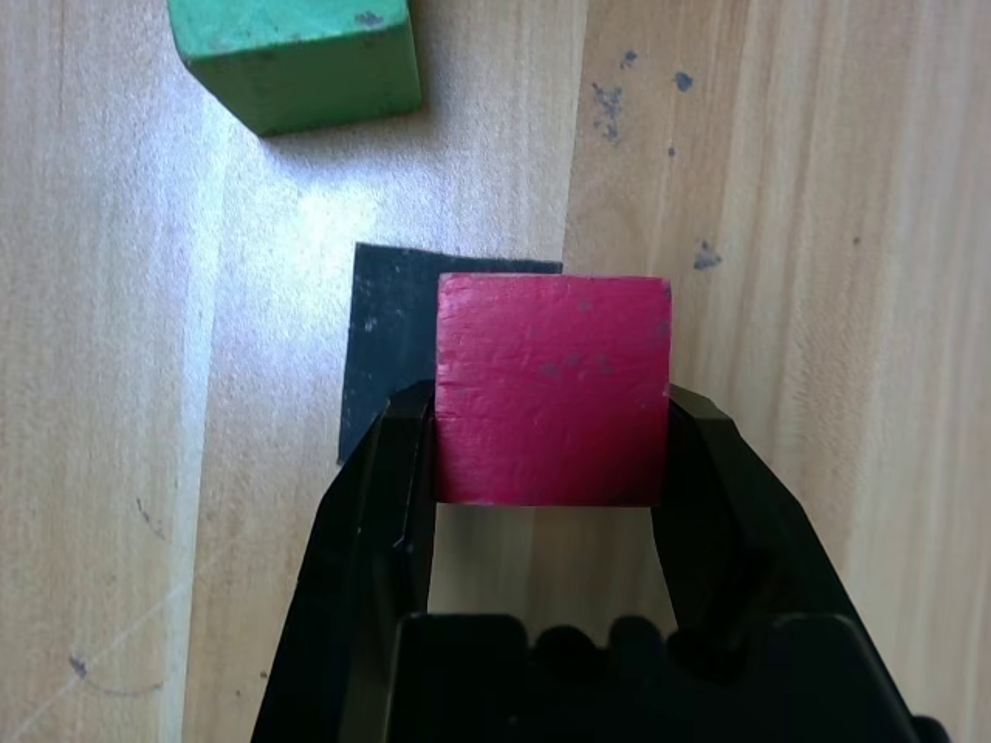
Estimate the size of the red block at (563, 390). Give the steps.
Real span ≈ 3.9 cm
Endpoints: (436, 387), (668, 394)
Span in pixels = √((668 - 436)² + (394 - 387)²) = 232 px
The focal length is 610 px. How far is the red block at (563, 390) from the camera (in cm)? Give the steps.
Distance = focal length · real span / span in pixels = 610 · 3.9 / 232 = 10.3 cm
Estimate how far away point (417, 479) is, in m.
0.091
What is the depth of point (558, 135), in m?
0.146
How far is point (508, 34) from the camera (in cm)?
14.4
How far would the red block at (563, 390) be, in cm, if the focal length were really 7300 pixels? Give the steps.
Distance = focal length · real span / span in pixels = 7300 · 3.9 / 232 = 122.7 cm
